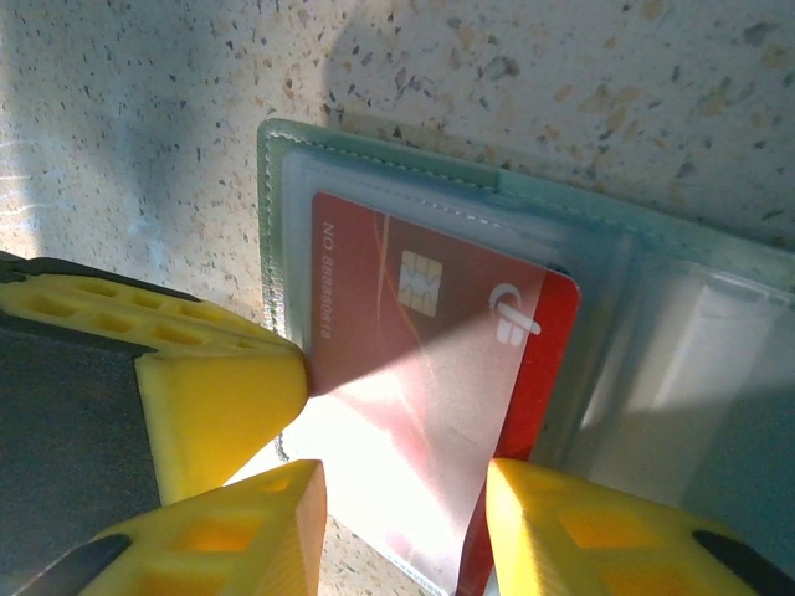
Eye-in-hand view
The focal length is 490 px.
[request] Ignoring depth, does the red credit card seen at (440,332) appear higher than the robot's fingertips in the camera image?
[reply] Yes.
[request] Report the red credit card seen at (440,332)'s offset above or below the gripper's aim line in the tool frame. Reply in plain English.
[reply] Go 2.9 cm up.
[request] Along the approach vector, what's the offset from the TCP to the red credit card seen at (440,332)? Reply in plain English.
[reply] The red credit card seen at (440,332): 0.8 cm.
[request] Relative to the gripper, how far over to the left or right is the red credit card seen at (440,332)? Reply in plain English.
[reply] Close to 0.6 cm to the right.
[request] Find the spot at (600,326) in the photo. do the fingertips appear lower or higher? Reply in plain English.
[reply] The fingertips are lower in the photo.
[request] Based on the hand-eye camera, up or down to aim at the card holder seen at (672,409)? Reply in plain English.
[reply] It's up.
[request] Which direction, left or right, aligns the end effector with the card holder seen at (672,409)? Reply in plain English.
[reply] I'm going with right.
